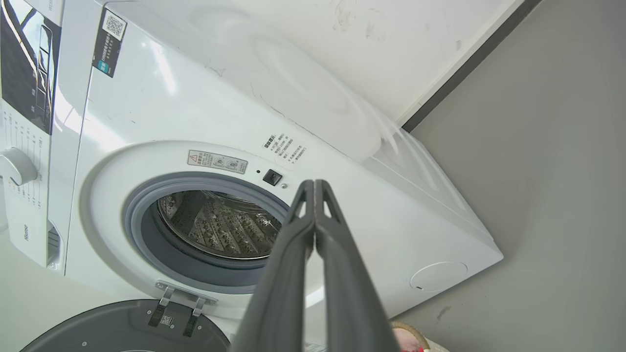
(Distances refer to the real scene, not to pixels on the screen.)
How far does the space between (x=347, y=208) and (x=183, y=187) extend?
0.255 m

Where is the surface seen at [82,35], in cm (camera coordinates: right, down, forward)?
(-23.9, -14.3, 24.0)

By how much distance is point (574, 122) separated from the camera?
1.560 feet

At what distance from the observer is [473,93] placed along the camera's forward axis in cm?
77.1

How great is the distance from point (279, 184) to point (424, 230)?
25.3cm

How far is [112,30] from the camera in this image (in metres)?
0.236

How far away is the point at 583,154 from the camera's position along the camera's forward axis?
0.439 meters

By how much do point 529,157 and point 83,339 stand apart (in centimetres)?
98.6

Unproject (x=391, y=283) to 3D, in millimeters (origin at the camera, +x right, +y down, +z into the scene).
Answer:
(166, 229, 497)

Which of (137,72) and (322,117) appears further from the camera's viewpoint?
(322,117)

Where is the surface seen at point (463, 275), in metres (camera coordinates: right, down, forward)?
(0.313, 0.213, 0.490)

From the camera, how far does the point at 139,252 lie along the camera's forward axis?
1.559ft

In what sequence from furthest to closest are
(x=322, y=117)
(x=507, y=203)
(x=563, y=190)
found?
(x=507, y=203)
(x=563, y=190)
(x=322, y=117)

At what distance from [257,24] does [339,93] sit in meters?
0.272

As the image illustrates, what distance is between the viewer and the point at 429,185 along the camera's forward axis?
491mm

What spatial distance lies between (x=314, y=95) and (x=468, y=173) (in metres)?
0.489

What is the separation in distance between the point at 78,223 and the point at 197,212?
1.089 ft

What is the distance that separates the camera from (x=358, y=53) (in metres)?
0.805

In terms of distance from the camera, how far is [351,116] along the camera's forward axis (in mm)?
506

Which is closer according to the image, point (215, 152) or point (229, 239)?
point (215, 152)

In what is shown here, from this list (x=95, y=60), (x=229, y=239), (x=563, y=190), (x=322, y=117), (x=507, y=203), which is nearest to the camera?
(x=95, y=60)

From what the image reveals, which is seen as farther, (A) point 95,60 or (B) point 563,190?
(B) point 563,190

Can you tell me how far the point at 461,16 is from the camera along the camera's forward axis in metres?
0.728
